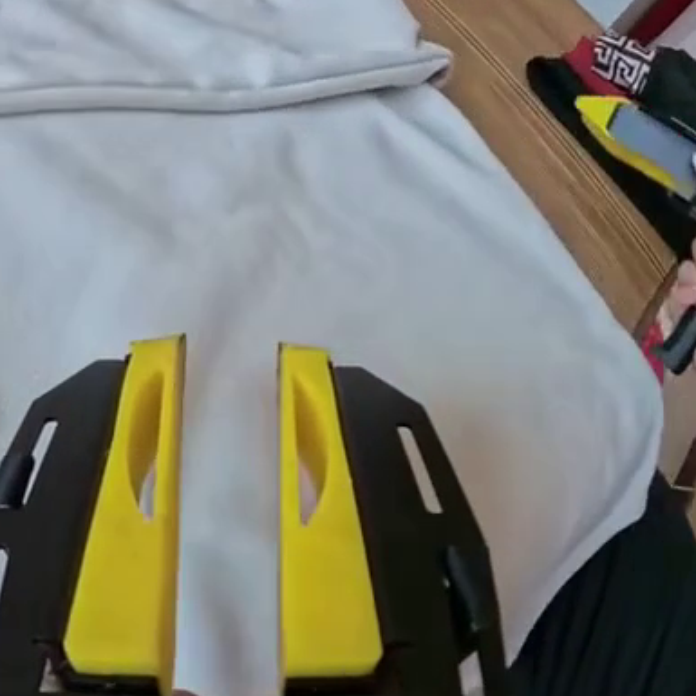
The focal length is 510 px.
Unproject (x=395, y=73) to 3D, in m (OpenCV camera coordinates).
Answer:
(0.042, -0.204, 0.354)

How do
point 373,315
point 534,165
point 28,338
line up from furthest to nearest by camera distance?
point 534,165 → point 373,315 → point 28,338

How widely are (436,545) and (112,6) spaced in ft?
1.111

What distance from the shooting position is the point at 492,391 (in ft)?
0.940

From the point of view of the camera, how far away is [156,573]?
67mm

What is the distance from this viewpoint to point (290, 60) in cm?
29.7

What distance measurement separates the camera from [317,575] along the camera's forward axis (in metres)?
0.073

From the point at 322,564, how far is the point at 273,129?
0.914 ft

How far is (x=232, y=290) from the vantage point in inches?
9.18

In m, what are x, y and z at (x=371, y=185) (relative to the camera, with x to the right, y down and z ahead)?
(0.017, -0.101, 0.311)

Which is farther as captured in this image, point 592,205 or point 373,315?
point 592,205

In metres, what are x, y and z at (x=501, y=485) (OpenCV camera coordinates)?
(0.082, 0.070, 0.259)

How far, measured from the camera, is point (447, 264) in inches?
12.31

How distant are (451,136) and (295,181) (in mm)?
153

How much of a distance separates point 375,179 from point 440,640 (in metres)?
0.288

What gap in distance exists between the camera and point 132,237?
0.717ft

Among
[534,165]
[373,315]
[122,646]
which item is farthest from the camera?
[534,165]

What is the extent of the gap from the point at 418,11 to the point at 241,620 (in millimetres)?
606

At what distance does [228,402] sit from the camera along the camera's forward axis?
0.209 meters

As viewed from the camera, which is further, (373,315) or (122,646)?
(373,315)

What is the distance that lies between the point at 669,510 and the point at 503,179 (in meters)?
0.301

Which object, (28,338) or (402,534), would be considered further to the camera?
(28,338)

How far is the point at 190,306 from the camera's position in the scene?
0.219m
